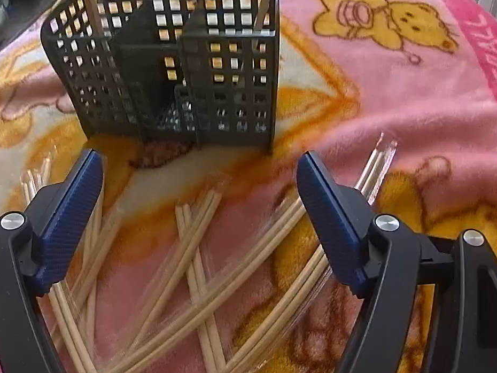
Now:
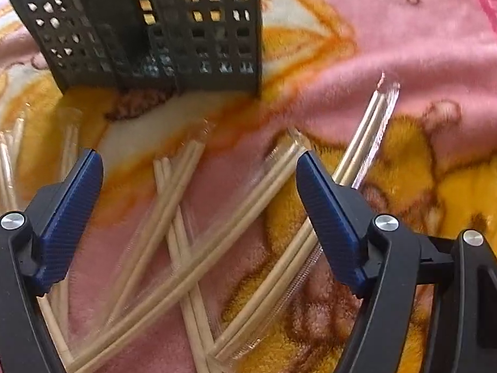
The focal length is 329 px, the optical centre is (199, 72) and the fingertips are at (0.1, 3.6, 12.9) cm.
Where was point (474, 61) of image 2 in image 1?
[467, 119]
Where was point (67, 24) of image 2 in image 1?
[97, 77]
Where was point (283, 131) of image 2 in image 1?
[291, 184]
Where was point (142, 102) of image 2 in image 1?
[164, 153]
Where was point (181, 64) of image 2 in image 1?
[202, 121]
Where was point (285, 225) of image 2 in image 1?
[290, 265]
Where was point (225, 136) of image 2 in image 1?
[240, 187]
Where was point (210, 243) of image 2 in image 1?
[225, 279]
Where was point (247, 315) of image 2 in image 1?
[257, 339]
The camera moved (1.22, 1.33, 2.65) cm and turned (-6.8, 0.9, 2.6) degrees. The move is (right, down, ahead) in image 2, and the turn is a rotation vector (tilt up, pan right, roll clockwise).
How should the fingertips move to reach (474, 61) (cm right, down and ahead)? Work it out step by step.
Same point in image 1: (467, 119)
Lens distortion: too large to triangulate
Depth: about 20.6 cm
Right of the camera: about 23.3 cm
Down from the camera: about -0.9 cm
Offset = (right, down, depth) - fingertips = (23.3, -0.9, 20.6) - (0.1, 3.6, 12.9) = (23.2, -4.5, 7.7) cm
If I closed now, would that point be between the fingertips? no
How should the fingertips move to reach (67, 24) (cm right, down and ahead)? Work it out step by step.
Same point in image 1: (97, 77)
Lens distortion: too large to triangulate
Depth: about 21.9 cm
Right of the camera: about -9.4 cm
Down from the camera: about -3.5 cm
Offset = (right, down, depth) - fingertips = (-9.4, -3.5, 21.9) - (0.1, 3.6, 12.9) = (-9.5, -7.1, 9.0) cm
If I closed now, would that point be between the fingertips? no
